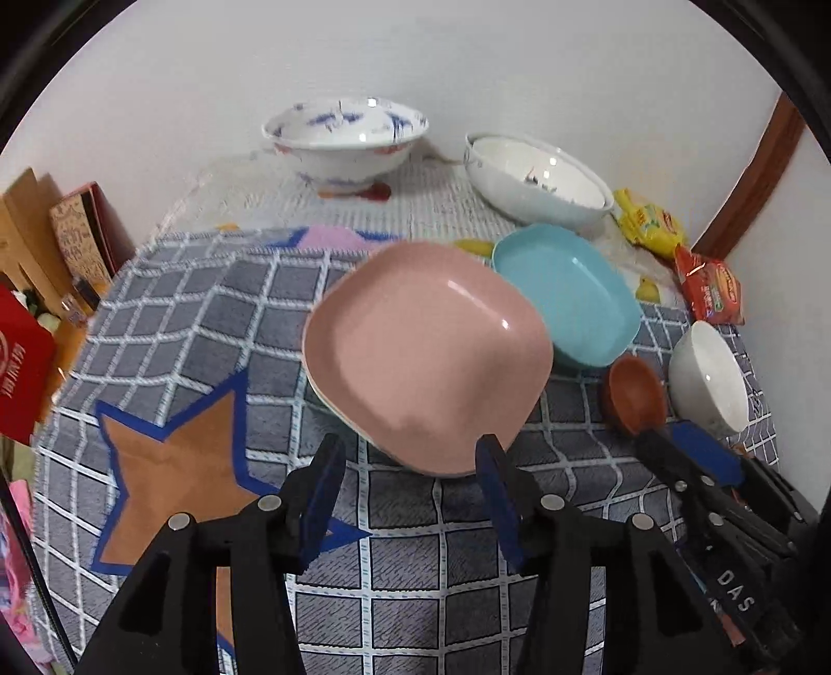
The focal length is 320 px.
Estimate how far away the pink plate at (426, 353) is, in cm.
19.7
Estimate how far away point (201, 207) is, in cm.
28.0
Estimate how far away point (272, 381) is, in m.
0.19
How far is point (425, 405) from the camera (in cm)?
19.6
